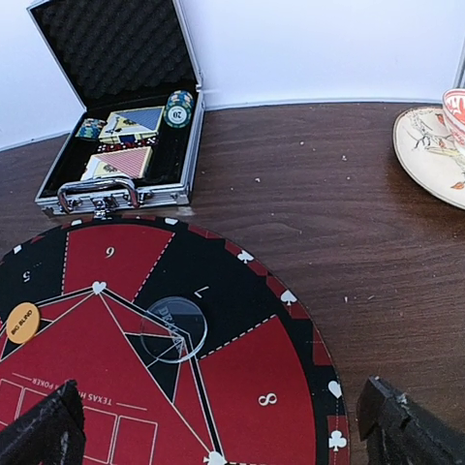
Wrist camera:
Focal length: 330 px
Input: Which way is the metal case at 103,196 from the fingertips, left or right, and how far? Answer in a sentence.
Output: The side offset from the fingertips to the metal case at 103,196 works out to 0.137 metres to the left.
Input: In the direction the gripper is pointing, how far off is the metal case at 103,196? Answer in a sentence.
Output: The remaining forward travel before the fingers are even with the metal case at 103,196 is 0.288 metres.
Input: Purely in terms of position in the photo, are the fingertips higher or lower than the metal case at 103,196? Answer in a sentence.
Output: The fingertips are lower in the photo.
